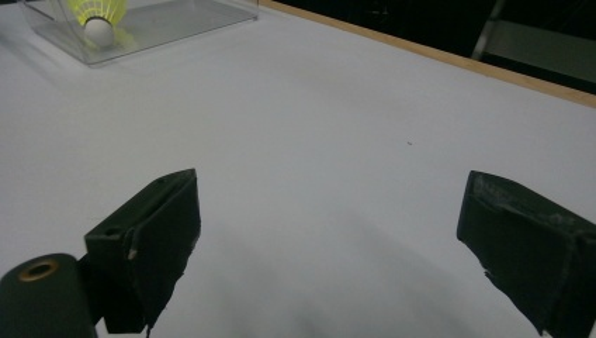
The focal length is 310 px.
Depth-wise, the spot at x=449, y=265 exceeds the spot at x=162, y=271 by 0.096 metres.
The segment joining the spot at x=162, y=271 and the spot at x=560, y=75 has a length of 1.831 metres.
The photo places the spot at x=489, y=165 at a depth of 0.233 metres.
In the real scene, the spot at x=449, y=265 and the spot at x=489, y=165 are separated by 0.106 metres, point to point.
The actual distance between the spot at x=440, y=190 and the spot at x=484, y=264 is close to 0.138 metres.
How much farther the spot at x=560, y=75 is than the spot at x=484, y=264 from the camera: 1.281 metres.
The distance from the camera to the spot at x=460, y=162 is 0.234 metres.
